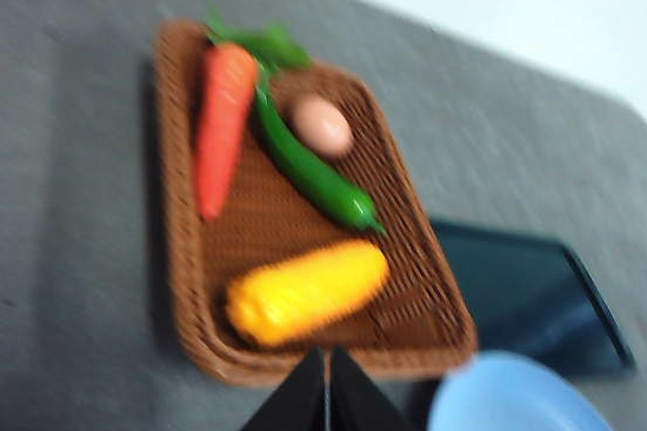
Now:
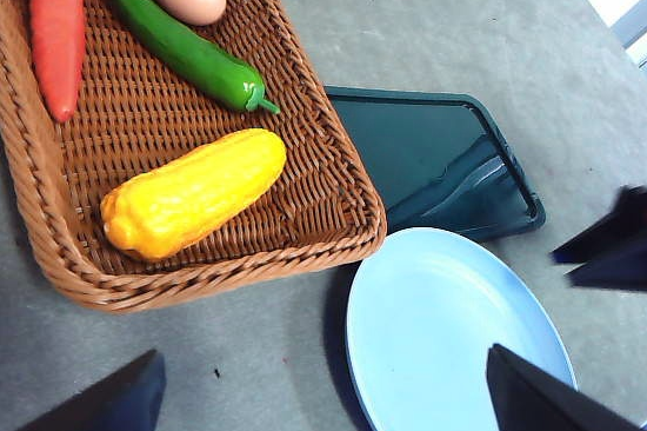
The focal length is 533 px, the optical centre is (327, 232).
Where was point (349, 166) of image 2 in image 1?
[446, 288]
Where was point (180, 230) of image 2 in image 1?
[292, 322]
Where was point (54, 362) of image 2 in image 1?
[163, 426]
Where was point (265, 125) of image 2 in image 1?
[372, 243]
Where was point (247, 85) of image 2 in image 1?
[361, 208]
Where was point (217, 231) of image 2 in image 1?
[318, 329]
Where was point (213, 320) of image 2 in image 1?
hidden
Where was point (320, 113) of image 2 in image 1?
[423, 240]
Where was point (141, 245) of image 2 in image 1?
[258, 330]
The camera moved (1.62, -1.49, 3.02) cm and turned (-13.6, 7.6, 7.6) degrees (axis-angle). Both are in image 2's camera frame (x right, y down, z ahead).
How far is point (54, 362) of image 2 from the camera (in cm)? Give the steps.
Same point in image 1: (163, 426)
Lens distortion: small
Without the rotation = (163, 426) rotated by (13.6, -7.6, -7.6) degrees = (114, 321)
Parallax in x = 114 - 54 = 60 px
Pixels from centre = 114 - 327 = -213 px
Depth = (focal length * move right - pixels from centre * move ahead) / parallax = (533 * 1.62 - (-213) * 3.02) / 60 = (863.46 - (-643.26)) / 60 = 1506.72 / 60 = 25.1 cm
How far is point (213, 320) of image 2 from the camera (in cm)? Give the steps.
Same point in image 1: hidden, so can't triangulate
Depth: about 31.4 cm
